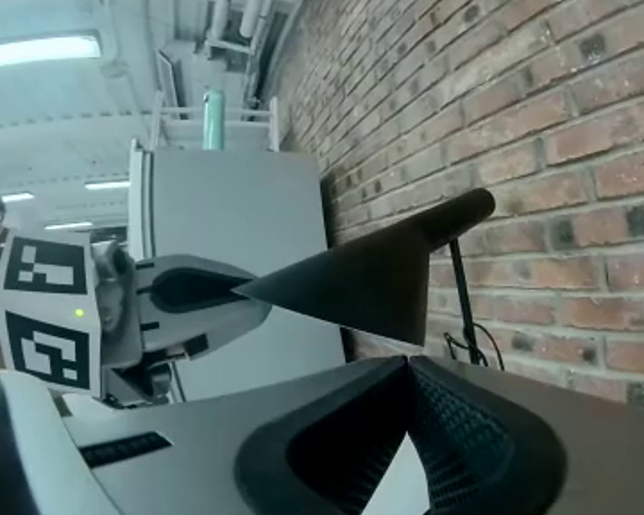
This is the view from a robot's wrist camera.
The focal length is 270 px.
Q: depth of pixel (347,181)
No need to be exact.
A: 82 cm
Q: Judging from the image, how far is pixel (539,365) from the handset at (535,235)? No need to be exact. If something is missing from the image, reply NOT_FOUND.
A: NOT_FOUND
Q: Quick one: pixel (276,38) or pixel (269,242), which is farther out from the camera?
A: pixel (276,38)
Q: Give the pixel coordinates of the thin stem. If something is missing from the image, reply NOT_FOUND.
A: (464,297)
